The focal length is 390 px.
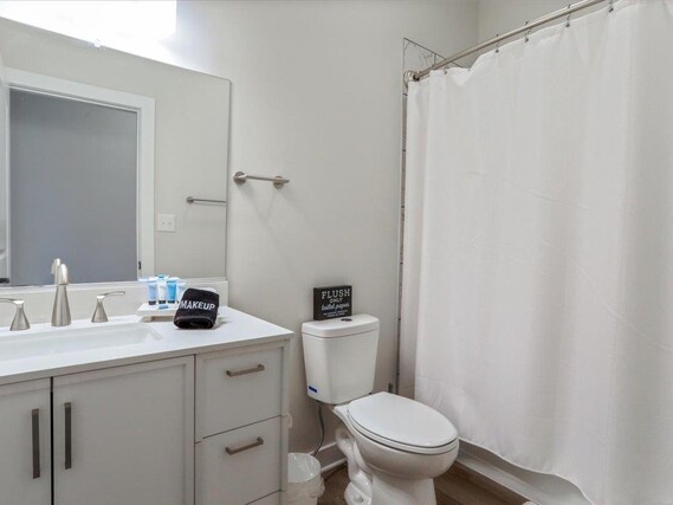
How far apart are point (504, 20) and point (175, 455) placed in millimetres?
2668

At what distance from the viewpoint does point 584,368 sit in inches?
56.1

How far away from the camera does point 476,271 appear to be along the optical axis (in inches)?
69.6

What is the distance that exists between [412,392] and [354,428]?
0.77 m

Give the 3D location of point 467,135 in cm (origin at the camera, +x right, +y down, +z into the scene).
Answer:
(60, -54, 181)

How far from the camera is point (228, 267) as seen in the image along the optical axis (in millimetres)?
1598

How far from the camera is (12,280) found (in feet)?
3.91

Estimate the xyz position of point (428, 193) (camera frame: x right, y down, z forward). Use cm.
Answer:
(45, -29, 194)

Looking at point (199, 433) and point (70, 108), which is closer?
point (199, 433)

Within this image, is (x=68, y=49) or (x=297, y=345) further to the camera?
(x=297, y=345)

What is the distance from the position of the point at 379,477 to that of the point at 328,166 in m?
1.34

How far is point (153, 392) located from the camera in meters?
0.99

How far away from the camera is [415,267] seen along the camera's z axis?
209cm

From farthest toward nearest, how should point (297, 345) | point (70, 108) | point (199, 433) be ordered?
1. point (297, 345)
2. point (70, 108)
3. point (199, 433)

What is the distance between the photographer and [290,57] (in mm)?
1729

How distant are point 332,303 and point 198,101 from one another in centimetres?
104

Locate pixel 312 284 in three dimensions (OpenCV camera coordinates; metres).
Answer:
(-0.11, 0.15, 1.86)

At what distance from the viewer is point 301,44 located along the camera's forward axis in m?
1.76

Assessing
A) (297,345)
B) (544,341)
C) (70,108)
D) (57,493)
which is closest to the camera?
(57,493)

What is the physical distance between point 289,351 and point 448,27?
6.98 feet

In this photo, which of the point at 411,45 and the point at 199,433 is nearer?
the point at 199,433

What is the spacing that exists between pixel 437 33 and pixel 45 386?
2427 millimetres

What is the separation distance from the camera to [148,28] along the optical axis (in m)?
1.34
